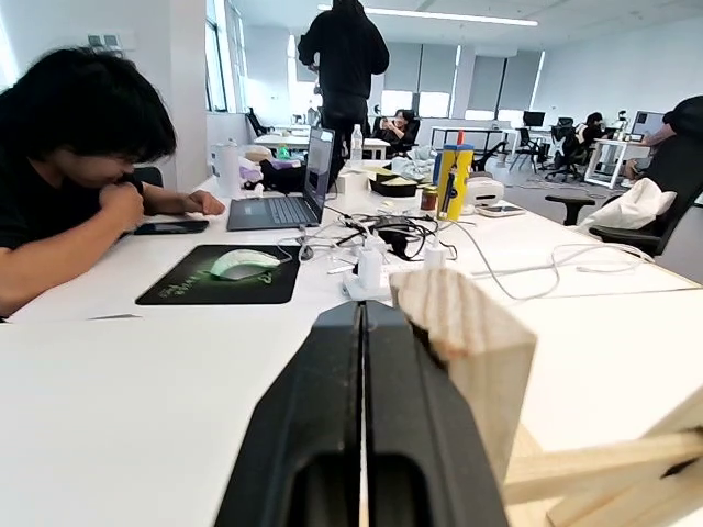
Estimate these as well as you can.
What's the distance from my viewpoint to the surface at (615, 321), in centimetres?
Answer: Around 50.4 cm
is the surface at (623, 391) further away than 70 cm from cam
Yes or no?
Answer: No
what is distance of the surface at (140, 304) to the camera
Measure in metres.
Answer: Around 0.523 m
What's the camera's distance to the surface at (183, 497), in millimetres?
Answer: Around 261 mm
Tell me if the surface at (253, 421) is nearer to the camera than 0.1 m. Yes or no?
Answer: Yes
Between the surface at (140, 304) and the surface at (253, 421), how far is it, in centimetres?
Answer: Around 56.3 cm
